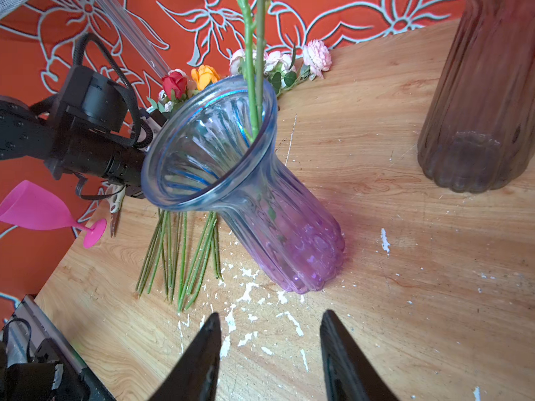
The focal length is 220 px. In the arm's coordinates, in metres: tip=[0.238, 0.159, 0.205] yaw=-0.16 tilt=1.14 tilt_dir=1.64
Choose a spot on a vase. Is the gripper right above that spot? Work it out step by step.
Vase: at (205, 170)
Where the gripper would land: (353, 352)
Gap right in the image ≈ -0.062 m
Gap up in the image ≈ 0.104 m
Image right, in the arm's axes = (cos(yaw), sin(yaw)) = (cos(-0.16), sin(-0.16)) = (0.987, -0.159)
Image up, in the arm's axes = (-sin(yaw), cos(yaw)) = (0.159, 0.987)
Move = gap right * image right + gap up * image up = -0.062 * (0.987, -0.159) + 0.104 * (0.159, 0.987) = (-0.045, 0.113) m
New position = tip + move = (0.238, 0.159) + (-0.045, 0.113) = (0.193, 0.272) m
Length of the move = sqrt((-0.045)^2 + 0.113^2) = 0.122 m
Lined up (within 0.02 m)? 0.122 >= 0.02, so no
